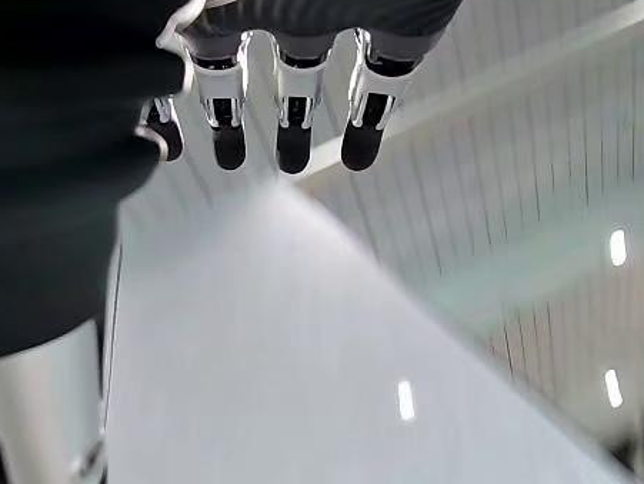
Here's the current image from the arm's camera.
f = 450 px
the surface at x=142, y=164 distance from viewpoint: 6 centimetres
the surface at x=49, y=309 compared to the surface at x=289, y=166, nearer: The surface at x=49, y=309
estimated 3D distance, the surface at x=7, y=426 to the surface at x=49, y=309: 2 centimetres
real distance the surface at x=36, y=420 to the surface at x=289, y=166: 19 centimetres
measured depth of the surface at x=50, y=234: 6 centimetres
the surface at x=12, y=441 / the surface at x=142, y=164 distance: 5 centimetres
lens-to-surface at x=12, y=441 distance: 6 centimetres
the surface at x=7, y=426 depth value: 6 centimetres
